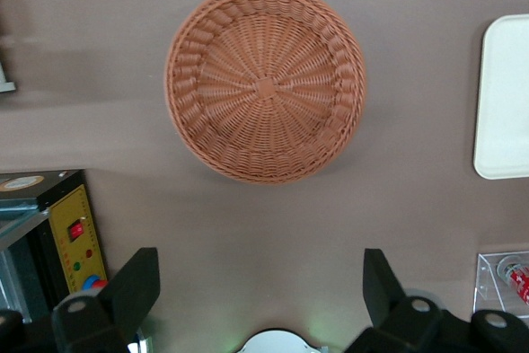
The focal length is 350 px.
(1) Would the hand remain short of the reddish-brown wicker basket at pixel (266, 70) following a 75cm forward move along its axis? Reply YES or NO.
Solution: NO
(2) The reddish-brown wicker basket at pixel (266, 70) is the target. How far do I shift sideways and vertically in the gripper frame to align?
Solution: 2.2cm to the left, then 9.9cm up
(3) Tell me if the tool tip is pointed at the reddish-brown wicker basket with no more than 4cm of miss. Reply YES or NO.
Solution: NO
